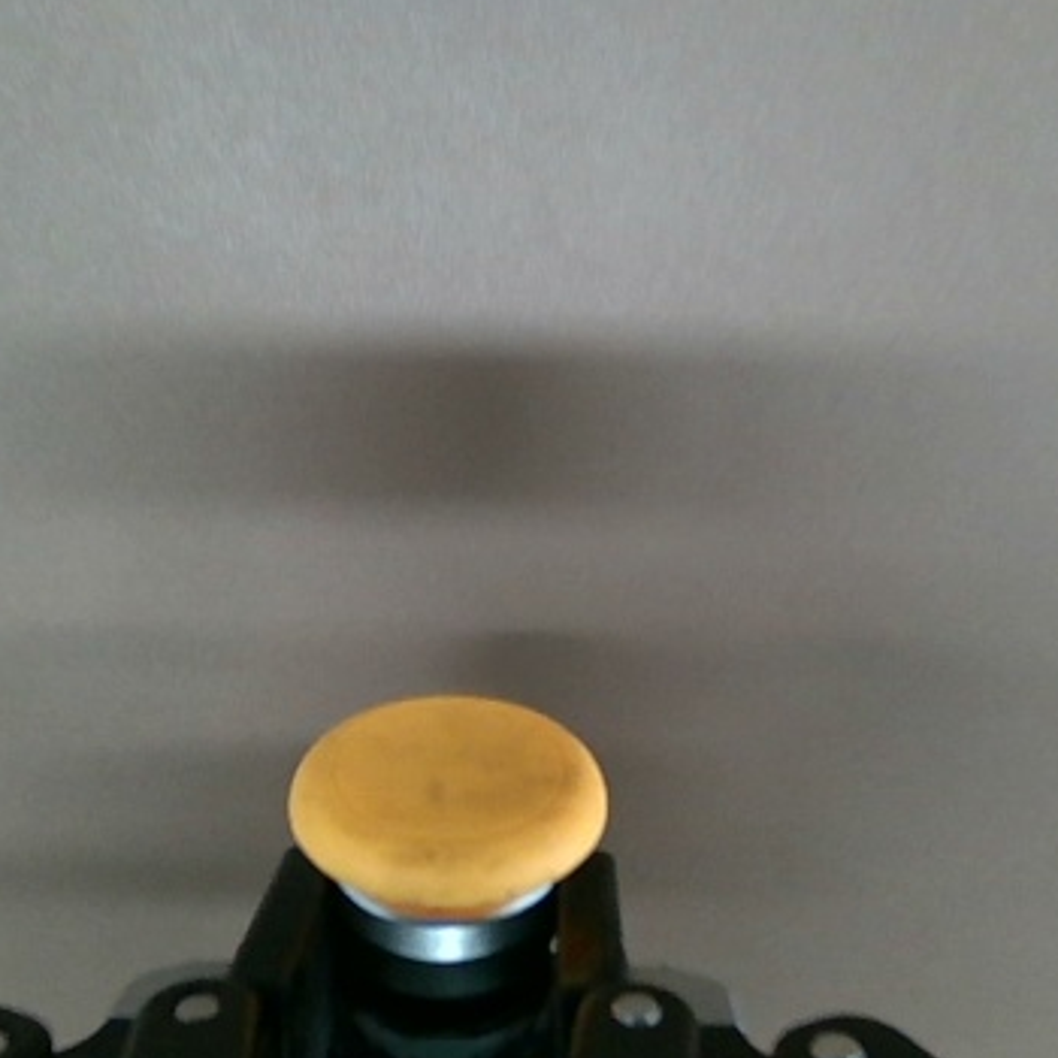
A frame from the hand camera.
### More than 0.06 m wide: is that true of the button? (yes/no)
No.

